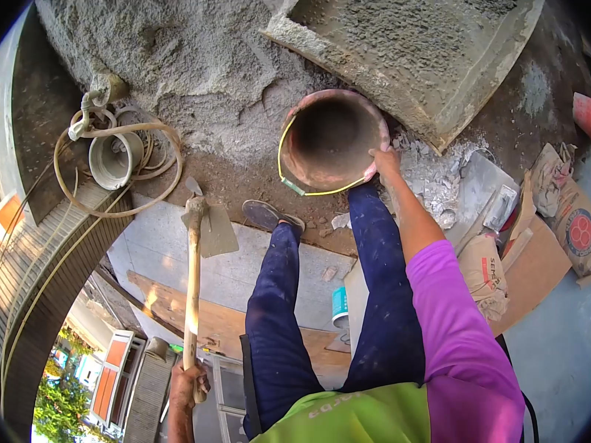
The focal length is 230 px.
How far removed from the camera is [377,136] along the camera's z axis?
0.57m

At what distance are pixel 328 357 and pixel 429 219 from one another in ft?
6.67

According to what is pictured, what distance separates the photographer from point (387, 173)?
500mm

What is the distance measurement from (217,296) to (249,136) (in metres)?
1.09

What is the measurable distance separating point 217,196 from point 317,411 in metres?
0.87

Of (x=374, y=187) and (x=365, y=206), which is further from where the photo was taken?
(x=374, y=187)

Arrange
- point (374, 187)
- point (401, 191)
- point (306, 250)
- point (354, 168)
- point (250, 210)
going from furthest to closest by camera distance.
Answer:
point (306, 250) > point (250, 210) > point (374, 187) > point (354, 168) > point (401, 191)

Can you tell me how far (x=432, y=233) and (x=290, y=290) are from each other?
0.44 metres

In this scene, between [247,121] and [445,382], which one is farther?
[247,121]

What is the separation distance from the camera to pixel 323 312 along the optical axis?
1.39 meters

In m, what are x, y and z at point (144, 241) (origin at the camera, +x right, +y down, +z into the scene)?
(-0.925, 0.113, 1.165)

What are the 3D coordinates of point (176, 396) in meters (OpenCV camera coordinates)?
(-0.242, 0.348, 0.307)

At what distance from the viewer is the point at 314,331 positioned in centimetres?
154.3

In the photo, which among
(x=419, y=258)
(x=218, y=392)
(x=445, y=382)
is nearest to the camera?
(x=445, y=382)

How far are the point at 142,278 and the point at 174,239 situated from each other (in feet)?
2.24

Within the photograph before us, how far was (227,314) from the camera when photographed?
61.38 inches

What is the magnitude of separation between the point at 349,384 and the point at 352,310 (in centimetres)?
59.1

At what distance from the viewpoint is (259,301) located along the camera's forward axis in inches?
23.18

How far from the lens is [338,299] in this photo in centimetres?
118.3

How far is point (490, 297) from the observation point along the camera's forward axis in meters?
0.56

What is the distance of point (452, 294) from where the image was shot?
24.3 centimetres

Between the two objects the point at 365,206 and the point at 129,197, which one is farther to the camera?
the point at 129,197

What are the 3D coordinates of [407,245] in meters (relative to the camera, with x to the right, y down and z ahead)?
(0.220, 0.045, 0.405)
